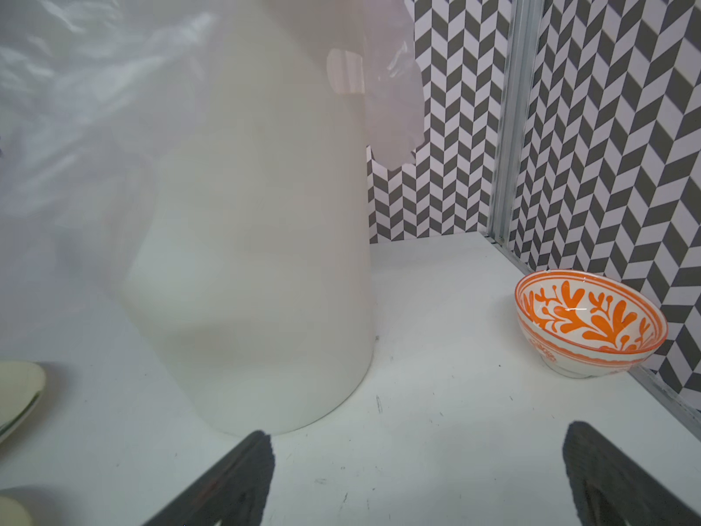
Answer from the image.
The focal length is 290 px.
orange-patterned bowl in view - Y
